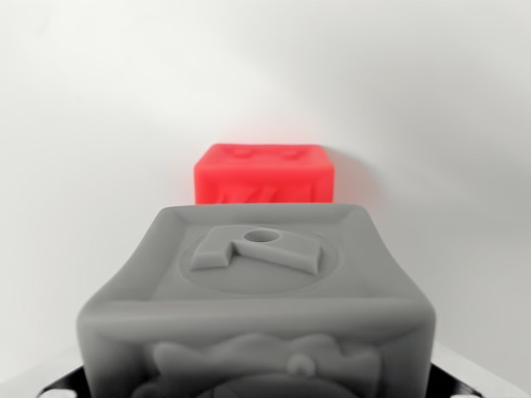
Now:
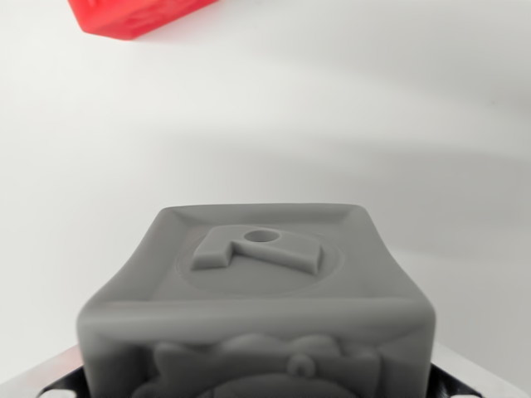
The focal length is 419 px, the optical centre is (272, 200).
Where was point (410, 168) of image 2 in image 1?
out of view
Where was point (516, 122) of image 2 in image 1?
out of view
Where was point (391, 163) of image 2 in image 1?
out of view
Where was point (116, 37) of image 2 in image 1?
hidden
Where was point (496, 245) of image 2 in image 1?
out of view
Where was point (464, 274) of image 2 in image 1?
out of view
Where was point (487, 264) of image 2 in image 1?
out of view
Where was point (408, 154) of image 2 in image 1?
out of view
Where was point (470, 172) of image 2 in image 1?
out of view
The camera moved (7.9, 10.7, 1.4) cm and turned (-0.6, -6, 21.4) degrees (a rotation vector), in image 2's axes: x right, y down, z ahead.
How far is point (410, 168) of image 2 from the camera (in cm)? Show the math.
Match in image 1: out of view, so can't triangulate
Depth by eye ≈ 23.3 cm
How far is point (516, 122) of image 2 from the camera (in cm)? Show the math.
Match in image 1: out of view, so can't triangulate
Depth by eye ≈ 22.5 cm
